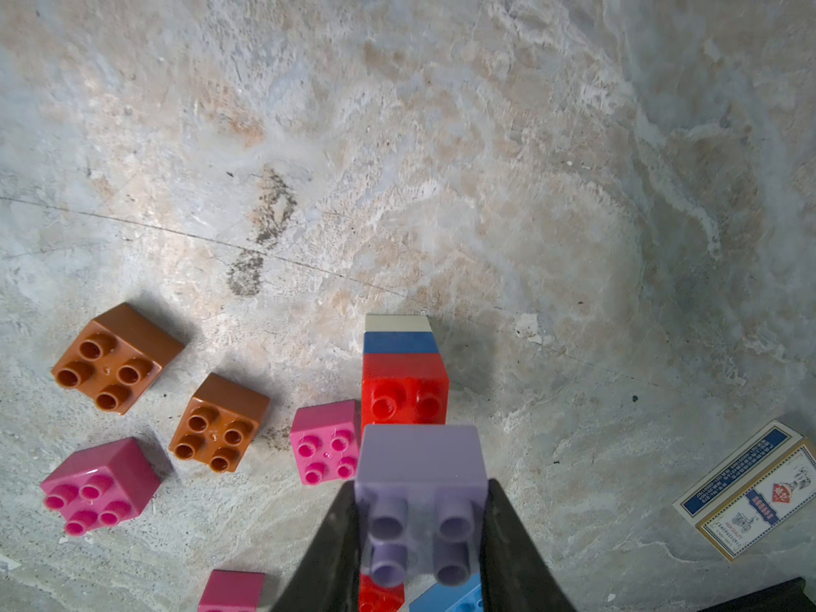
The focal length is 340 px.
**Question:** To get to the blue brick at <383, 342>, must the small pink brick at <233, 589> move right or left in the picture? Return JSON.
**Answer:** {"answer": "right"}

**Question:** I need the small pink brick at <233, 589> at the lilac lego brick at <421, 485>. Do I move it left or right in the picture? Return JSON.
**Answer:** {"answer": "right"}

**Question:** To end up at the blue brick at <383, 342>, does the lilac lego brick at <421, 485> have to move farther from the camera or closer to it? Return JSON.
**Answer:** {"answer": "farther"}

**Question:** To reach the blue brick at <383, 342> in this image, which way should the lilac lego brick at <421, 485> go vertically? Return JSON.
**Answer:** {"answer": "up"}

